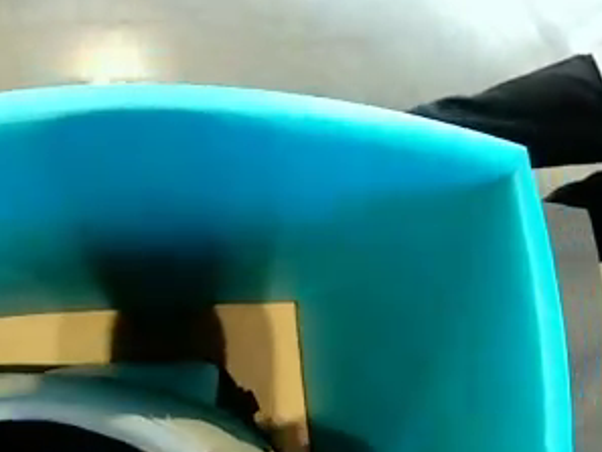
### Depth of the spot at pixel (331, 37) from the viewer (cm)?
141.9 centimeters

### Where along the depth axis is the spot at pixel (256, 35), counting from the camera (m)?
1.301 meters

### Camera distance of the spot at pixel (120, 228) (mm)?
92 millimeters

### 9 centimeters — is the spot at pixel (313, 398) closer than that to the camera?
no

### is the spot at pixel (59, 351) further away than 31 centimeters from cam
no

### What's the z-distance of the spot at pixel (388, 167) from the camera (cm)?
8.2 centimeters

